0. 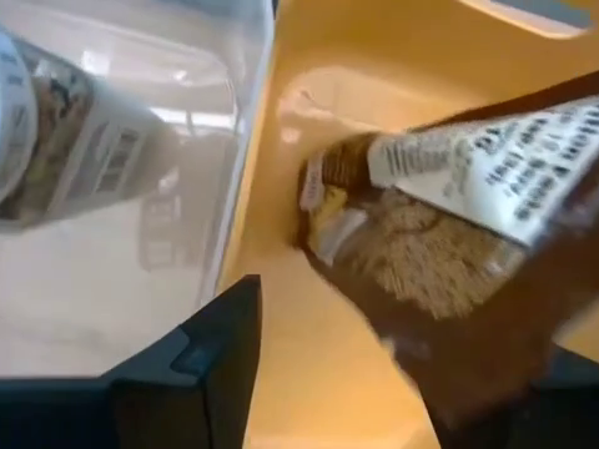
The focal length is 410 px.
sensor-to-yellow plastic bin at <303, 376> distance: 19.4 centimetres
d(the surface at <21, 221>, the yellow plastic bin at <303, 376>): 14.1 centimetres
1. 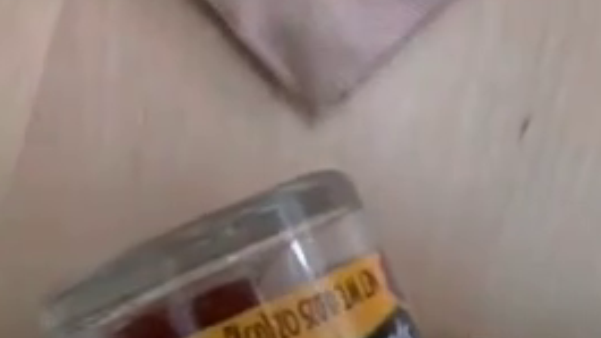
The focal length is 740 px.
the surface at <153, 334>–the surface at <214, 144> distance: 3.3 centimetres
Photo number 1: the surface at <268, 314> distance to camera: 7.4 centimetres
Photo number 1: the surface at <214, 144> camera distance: 9.9 centimetres
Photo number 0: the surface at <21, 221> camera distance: 9.5 centimetres
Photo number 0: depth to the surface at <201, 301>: 18.6 centimetres
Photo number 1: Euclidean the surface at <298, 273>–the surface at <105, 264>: 3.4 centimetres
